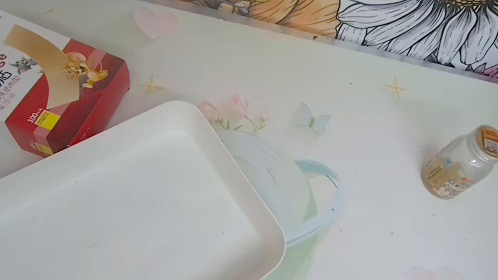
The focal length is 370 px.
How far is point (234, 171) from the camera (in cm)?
36.9
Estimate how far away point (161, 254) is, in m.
0.340
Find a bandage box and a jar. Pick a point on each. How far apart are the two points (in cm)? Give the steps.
Bandage box: pixel (25, 85), depth ≈ 33.7 cm
Jar: pixel (470, 156), depth ≈ 39.9 cm
Gap across the image ≈ 44.1 cm
Depth gap = 39.9 - 33.7 = 6.2 cm
Straight-line distance = sqrt(gap across the image^2 + depth gap^2) = sqrt(44.1^2 + 6.2^2) = 44.5 cm
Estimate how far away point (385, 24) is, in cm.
54.6
